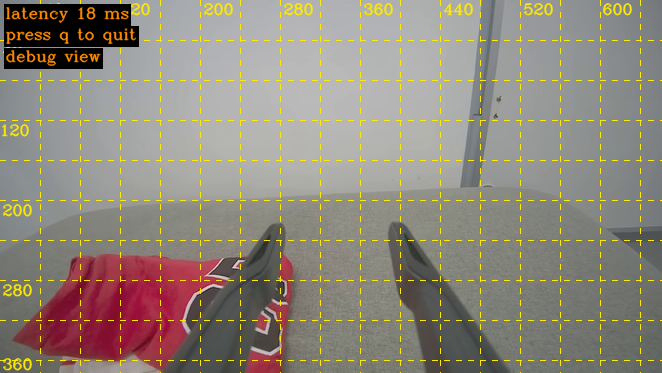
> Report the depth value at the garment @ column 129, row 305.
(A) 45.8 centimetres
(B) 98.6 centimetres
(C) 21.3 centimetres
C
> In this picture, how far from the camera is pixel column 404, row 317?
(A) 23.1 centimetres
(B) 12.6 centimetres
A
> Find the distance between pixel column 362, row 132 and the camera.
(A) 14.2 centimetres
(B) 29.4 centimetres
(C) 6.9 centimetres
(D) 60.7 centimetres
D
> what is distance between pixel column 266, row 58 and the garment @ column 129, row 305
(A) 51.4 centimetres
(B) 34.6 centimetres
A
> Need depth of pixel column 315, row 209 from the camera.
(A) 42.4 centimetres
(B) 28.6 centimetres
A
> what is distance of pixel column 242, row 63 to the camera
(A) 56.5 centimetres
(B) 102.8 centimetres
A
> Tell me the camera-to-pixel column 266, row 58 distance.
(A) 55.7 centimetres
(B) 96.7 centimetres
A
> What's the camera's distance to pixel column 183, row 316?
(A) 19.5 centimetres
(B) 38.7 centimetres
A
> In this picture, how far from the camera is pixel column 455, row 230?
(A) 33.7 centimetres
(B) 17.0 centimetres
A
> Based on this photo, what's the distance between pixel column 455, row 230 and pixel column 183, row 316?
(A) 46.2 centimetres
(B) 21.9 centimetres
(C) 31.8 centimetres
C
